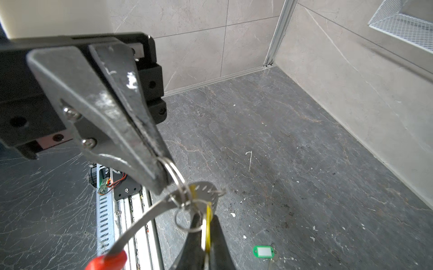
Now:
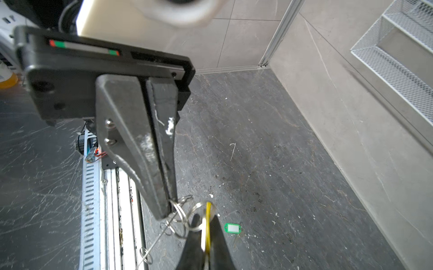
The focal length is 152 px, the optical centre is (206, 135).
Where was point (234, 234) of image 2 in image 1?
[267, 258]
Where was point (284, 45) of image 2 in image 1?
[287, 39]
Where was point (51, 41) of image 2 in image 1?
moved
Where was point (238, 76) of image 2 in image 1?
[243, 80]
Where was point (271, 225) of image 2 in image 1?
[311, 243]
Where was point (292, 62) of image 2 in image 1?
[299, 54]
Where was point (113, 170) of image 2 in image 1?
[126, 199]
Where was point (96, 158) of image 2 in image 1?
[108, 189]
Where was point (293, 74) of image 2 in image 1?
[303, 66]
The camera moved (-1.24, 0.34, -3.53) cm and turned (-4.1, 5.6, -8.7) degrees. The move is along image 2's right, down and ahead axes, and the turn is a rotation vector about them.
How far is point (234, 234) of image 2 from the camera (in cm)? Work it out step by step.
In image 1: (267, 258)
Lens distortion: small, but non-square pixels can throw off triangulation
Depth by eye ≈ 41.5 cm
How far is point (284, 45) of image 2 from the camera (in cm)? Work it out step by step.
In image 1: (287, 39)
Lens distortion: small, but non-square pixels can throw off triangulation
Depth by eye ≈ 74.7 cm
